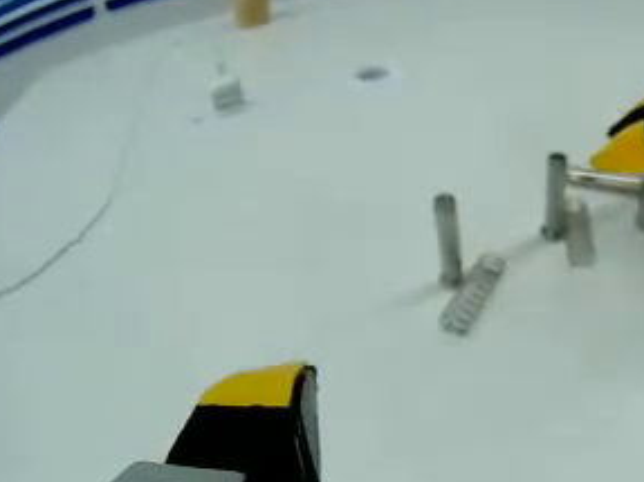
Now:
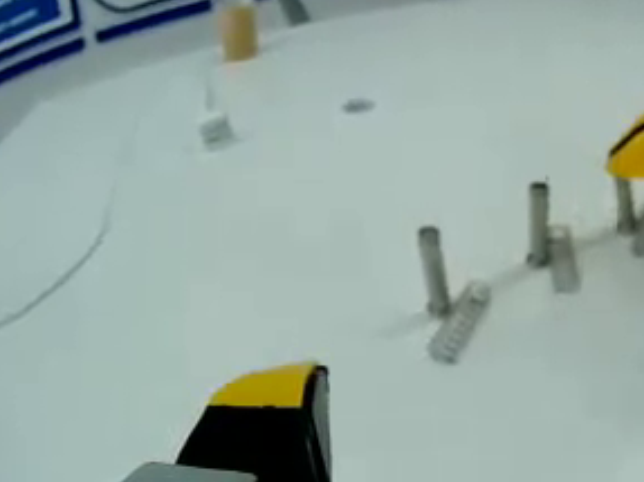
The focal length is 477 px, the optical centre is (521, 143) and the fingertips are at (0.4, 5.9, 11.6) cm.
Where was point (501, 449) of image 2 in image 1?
[511, 425]
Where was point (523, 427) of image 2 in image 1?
[534, 403]
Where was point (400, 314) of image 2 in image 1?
[412, 284]
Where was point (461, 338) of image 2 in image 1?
[474, 310]
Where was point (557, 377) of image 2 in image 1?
[569, 353]
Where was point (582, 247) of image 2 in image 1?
[597, 221]
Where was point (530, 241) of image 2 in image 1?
[546, 212]
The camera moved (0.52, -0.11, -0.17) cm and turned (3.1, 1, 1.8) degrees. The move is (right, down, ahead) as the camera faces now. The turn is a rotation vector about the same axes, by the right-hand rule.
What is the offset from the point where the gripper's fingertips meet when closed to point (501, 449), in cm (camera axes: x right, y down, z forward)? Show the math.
Same point in image 1: (511, 425)
Lens distortion: too large to triangulate
Depth by eye ≈ 18.4 cm
Right of the camera ≈ -0.9 cm
Down from the camera ≈ 13.9 cm
From the fingertips = (right, down, depth) − fingertips = (-0.9, 13.9, 18.4) − (0.4, 5.9, 11.6) = (-1.3, 8.0, 6.8) cm
Between the fingers? no
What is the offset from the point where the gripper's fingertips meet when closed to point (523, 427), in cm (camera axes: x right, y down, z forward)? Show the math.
Same point in image 1: (534, 403)
Lens distortion: too large to triangulate
Depth by eye ≈ 19.5 cm
Right of the camera ≈ 0.1 cm
Down from the camera ≈ 13.3 cm
From the fingertips = (right, down, depth) − fingertips = (0.1, 13.3, 19.5) − (0.4, 5.9, 11.6) = (-0.3, 7.4, 7.9) cm
Between the fingers? no
